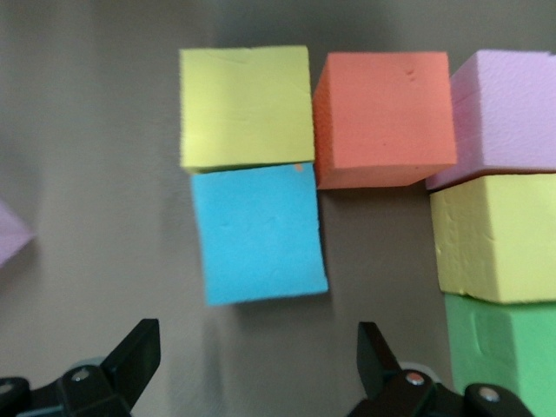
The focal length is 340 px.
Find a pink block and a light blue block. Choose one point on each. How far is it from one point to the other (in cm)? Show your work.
Pink block: pixel (512, 113), depth ≈ 16.4 cm
Light blue block: pixel (259, 234), depth ≈ 15.6 cm
Offset in the image plane ≈ 13.7 cm
Depth offset = 16.4 - 15.6 = 0.8 cm
Total distance = sqrt(offset in the image plane^2 + depth offset^2) = sqrt(13.7^2 + 0.8^2) = 13.7 cm
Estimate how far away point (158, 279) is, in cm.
21.0
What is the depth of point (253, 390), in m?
0.20
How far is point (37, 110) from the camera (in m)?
0.22
